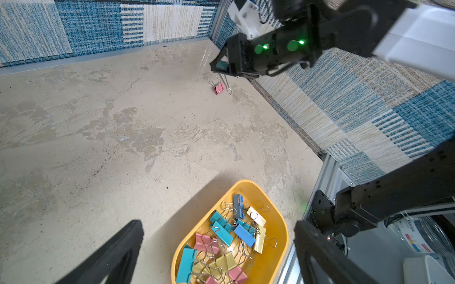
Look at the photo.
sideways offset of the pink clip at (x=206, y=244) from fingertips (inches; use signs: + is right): -1.1
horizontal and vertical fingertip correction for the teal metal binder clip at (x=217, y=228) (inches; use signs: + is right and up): (-0.2, -8.8)
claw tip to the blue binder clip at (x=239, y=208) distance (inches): 12.2
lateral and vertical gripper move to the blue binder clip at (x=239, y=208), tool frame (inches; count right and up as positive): (1.8, -9.0)
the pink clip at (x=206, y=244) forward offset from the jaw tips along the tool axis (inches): 5.2
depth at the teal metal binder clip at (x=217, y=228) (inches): 13.2
